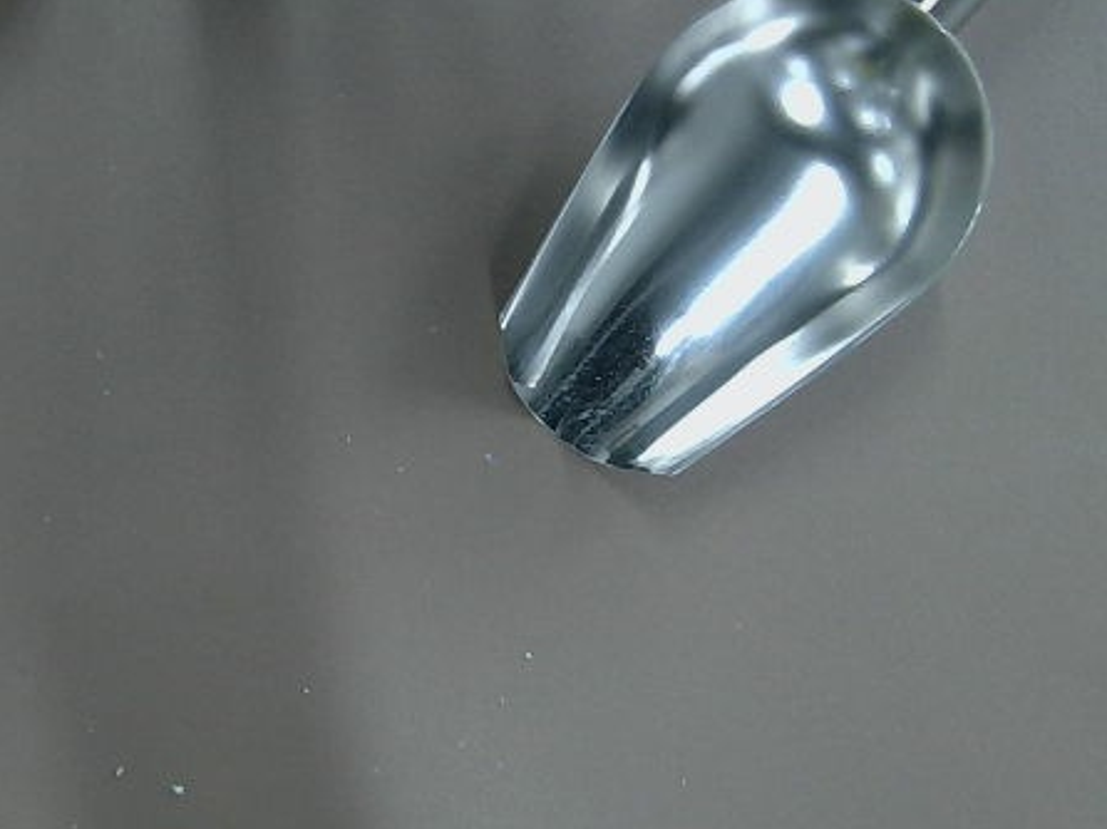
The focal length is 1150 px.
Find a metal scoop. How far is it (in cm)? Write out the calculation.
Pixel: (743, 227)
Endpoints: (676, 41), (950, 259)
Size in pixels = sqrt((950 - 676)^2 + (259 - 41)^2) = 350 px
Real size ≈ 9.9 cm
Depth = focal length * real size / size in pixels = 1150 * 9.9 / 350 = 32.5 cm
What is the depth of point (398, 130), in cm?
36.2
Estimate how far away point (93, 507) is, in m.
0.37
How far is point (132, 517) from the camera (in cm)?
36.6
